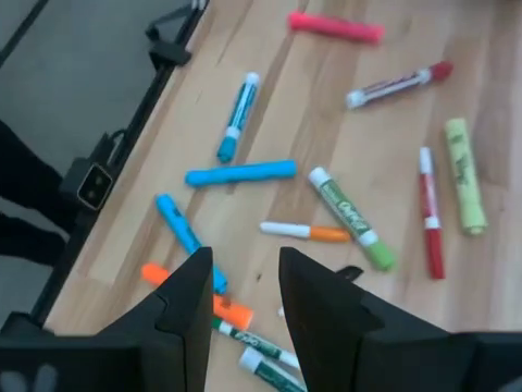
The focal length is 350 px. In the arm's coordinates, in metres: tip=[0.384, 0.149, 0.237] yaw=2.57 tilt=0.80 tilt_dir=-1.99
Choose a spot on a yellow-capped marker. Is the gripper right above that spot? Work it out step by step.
Yellow-capped marker: pixel (473, 218)
Going straight down, the gripper lands at: (264, 328)
Offset right in the picture ≈ 0.199 m
Offset up in the picture ≈ 0.092 m
Picture right, in the arm's axes = (cos(yaw), sin(yaw)) = (cos(2.57), sin(2.57)) = (-0.841, 0.541)
Picture up, in the arm's axes = (-sin(yaw), cos(yaw)) = (-0.541, -0.841)
Move = offset right · picture right + offset up · picture up = 0.199 · (-0.841, 0.541) + 0.092 · (-0.541, -0.841) = (-0.217, 0.030) m
Goal = tip + move = (0.384, 0.149) + (-0.217, 0.030) = (0.167, 0.179) m
Length of the move = √((-0.217)² + 0.030²) = 0.219 m
Lined up (within 0.02 m)? 0.219 ≥ 0.02, so no
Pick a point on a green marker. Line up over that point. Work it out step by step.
Green marker: pixel (376, 249)
Going straight down, the gripper lands at: (264, 328)
Offset right in the picture ≈ 0.108 m
Offset up in the picture ≈ 0.066 m
Picture right, in the arm's axes = (cos(yaw), sin(yaw)) = (cos(2.57), sin(2.57)) = (-0.841, 0.541)
Picture up, in the arm's axes = (-sin(yaw), cos(yaw)) = (-0.541, -0.841)
Move = offset right · picture right + offset up · picture up = 0.108 · (-0.841, 0.541) + 0.066 · (-0.541, -0.841) = (-0.127, 0.003) m
Goal = tip + move = (0.384, 0.149) + (-0.127, 0.003) = (0.257, 0.152) m
Length of the move = √((-0.127)² + 0.003²) = 0.127 m
Lined up already (within 0.02 m)? 0.127 ≥ 0.02, so no
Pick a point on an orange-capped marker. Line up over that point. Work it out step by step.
Orange-capped marker: pixel (327, 234)
Going straight down, the gripper lands at: (264, 328)
Offset right in the picture ≈ 0.067 m
Offset up in the picture ≈ 0.086 m
Picture right, in the arm's axes = (cos(yaw), sin(yaw)) = (cos(2.57), sin(2.57)) = (-0.841, 0.541)
Picture up, in the arm's axes = (-sin(yaw), cos(yaw)) = (-0.541, -0.841)
Move = offset right · picture right + offset up · picture up = 0.067 · (-0.841, 0.541) + 0.086 · (-0.541, -0.841) = (-0.103, -0.036) m
Goal = tip + move = (0.384, 0.149) + (-0.103, -0.036) = (0.281, 0.113) m
Length of the move = √((-0.103)² + (-0.036)²) = 0.109 m
Lined up already (within 0.02 m)? 0.109 ≥ 0.02, so no
